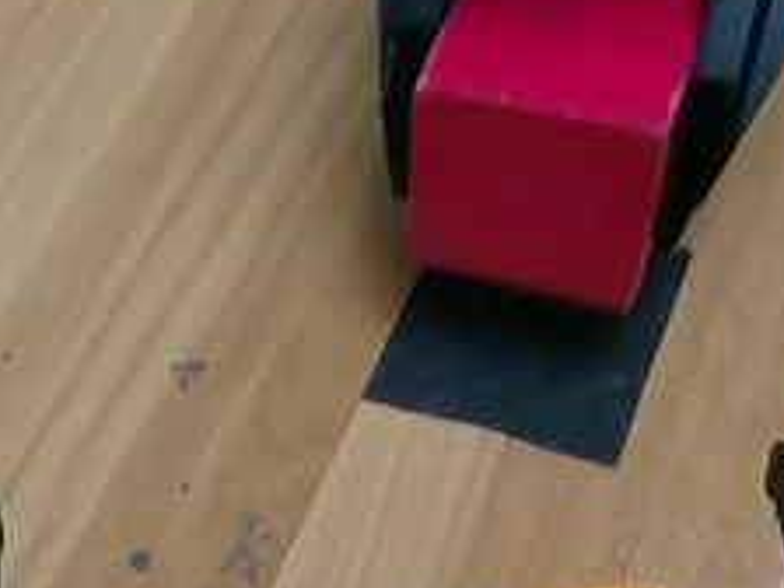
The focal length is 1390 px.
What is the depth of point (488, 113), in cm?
22.5
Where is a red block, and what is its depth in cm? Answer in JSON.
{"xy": [551, 89], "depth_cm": 22.1}
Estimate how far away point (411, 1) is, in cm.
23.8
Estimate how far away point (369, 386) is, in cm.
27.3
